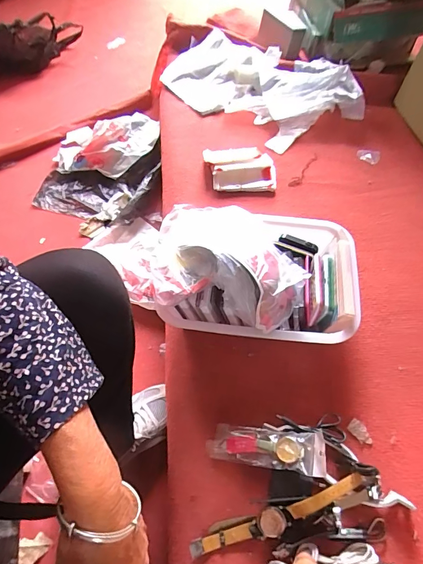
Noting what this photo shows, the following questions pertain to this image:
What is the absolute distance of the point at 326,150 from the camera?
0.79 meters

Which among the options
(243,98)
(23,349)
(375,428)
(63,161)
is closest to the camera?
(23,349)

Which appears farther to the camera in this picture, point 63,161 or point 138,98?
point 138,98

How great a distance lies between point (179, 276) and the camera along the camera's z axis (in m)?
0.50

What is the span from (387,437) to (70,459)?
42.3 cm

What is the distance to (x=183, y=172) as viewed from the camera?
77.9cm

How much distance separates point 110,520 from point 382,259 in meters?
0.58

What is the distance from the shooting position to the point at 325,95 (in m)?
0.81

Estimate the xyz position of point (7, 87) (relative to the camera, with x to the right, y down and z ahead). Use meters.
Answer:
(-0.715, -0.683, 1.265)

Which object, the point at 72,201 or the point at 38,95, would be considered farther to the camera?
the point at 38,95

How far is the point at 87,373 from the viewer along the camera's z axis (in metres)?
0.31

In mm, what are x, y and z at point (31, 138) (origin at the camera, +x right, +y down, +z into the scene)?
(-576, -460, 1157)

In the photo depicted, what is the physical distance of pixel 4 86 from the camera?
127.1 centimetres

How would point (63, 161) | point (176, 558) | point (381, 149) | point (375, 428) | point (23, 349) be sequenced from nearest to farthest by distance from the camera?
point (23, 349) < point (176, 558) < point (375, 428) < point (381, 149) < point (63, 161)

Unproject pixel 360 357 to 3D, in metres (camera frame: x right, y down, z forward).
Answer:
(0.225, 0.115, 0.545)

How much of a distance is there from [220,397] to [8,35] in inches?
54.11

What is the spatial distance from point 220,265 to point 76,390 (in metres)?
0.24

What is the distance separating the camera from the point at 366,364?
54.1 centimetres

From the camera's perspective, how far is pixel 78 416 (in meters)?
0.27

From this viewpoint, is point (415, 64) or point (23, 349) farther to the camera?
point (415, 64)

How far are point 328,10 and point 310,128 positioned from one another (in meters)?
0.42

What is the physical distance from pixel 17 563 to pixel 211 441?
1.168ft

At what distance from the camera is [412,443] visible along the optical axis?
48.6 cm
